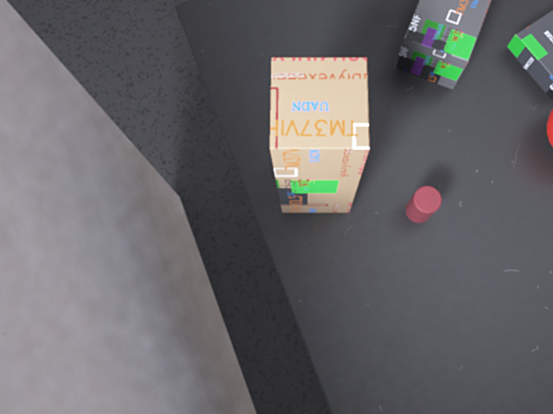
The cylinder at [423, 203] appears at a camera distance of 54.2 cm.
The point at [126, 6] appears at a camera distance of 148.3 cm.
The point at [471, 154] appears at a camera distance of 60.2 cm.
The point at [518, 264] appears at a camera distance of 57.1 cm.
